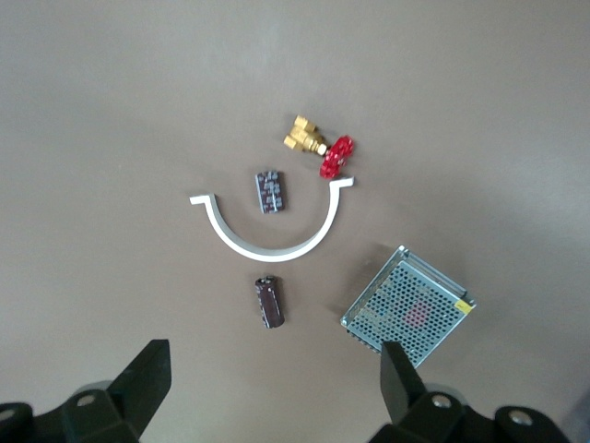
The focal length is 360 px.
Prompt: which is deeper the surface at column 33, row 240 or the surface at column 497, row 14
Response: the surface at column 33, row 240

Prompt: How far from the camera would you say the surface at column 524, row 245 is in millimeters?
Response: about 413 millimetres

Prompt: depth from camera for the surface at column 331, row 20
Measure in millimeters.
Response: about 383 millimetres

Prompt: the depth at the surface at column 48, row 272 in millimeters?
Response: about 527 millimetres

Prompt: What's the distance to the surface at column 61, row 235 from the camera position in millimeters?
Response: about 506 millimetres

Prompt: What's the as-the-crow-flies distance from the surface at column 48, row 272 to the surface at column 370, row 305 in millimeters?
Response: about 469 millimetres

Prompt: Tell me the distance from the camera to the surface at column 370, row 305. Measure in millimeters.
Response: about 420 millimetres

